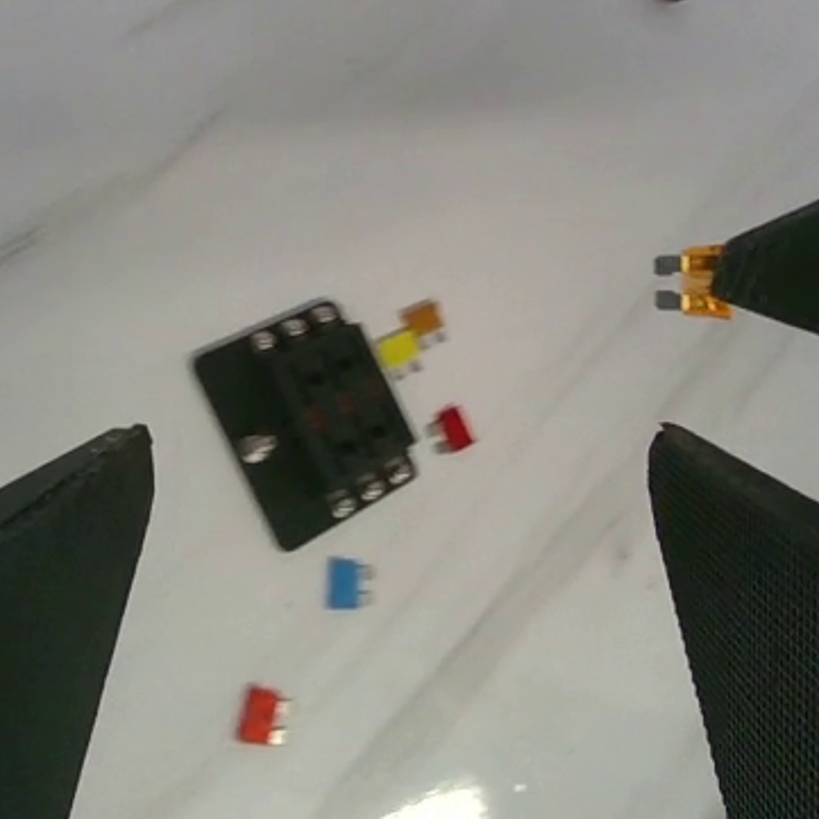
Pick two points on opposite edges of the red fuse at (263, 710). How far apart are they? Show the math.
Actual span ~ 1.9 cm
Edge pixels: (261, 741), (265, 687)
Span in the image = sqrt((265 - 261)**2 + (741 - 687)**2) = 54 px
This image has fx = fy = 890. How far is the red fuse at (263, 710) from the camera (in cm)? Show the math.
Depth = focal length * actual span / span in the image = 890 * 1.9 / 54 = 31.3 cm
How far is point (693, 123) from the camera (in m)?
0.538
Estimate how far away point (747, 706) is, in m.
0.108
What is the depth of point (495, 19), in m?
0.479
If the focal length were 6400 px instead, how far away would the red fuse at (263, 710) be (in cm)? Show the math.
Depth = focal length * actual span / span in the image = 6400 * 1.9 / 54 = 225.2 cm
